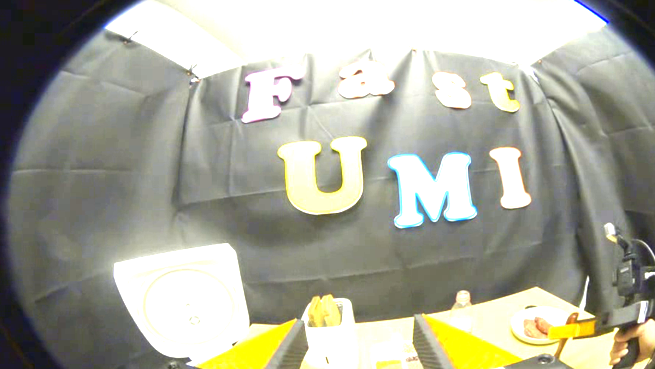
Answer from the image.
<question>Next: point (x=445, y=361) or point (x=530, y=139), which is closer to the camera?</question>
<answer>point (x=445, y=361)</answer>
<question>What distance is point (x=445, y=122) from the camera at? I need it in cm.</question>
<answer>90.3</answer>
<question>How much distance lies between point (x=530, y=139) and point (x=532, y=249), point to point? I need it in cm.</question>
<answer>60.7</answer>
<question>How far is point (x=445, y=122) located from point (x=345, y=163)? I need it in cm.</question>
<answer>48.3</answer>
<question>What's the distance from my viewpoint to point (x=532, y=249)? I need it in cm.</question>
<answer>73.2</answer>
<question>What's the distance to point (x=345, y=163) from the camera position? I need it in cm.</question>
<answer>92.4</answer>
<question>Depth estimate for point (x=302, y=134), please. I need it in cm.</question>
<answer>97.0</answer>
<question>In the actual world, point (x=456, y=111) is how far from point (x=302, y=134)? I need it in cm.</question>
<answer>69.1</answer>
